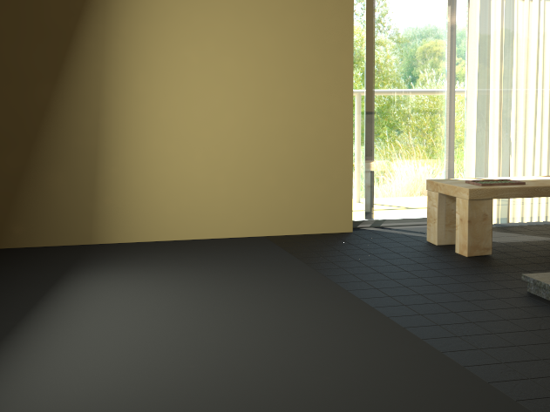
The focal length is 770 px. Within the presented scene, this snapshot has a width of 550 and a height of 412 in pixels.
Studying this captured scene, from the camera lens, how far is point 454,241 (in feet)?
16.3

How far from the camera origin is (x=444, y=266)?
4.36 metres

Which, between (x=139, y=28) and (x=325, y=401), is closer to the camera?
(x=325, y=401)

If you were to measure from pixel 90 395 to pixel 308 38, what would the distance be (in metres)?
3.28

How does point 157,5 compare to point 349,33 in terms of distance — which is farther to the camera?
point 349,33

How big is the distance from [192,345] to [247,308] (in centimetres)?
55

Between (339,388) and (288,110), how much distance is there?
288cm

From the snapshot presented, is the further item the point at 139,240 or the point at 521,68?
the point at 521,68

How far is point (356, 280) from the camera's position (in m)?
4.02

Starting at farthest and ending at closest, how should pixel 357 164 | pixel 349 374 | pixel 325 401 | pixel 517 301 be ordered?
pixel 357 164 > pixel 517 301 > pixel 349 374 > pixel 325 401

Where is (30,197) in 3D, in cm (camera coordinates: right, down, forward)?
(-153, -5, 476)

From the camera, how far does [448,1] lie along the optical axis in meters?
5.55

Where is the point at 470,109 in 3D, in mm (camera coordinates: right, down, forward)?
(1368, -682, 5490)

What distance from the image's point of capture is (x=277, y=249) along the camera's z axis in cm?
479

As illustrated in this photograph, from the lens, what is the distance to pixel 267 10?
16.5 ft

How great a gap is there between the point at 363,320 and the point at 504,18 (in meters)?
3.07

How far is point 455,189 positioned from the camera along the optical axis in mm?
4683

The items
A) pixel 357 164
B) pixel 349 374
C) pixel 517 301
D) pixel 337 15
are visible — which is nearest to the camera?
pixel 349 374

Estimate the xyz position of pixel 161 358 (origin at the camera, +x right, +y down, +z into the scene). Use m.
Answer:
(-0.41, 0.55, 2.81)

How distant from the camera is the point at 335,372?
2702 millimetres

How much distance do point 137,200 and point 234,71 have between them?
3.45ft

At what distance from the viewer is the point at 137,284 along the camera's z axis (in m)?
3.89

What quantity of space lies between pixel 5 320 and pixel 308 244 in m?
2.20
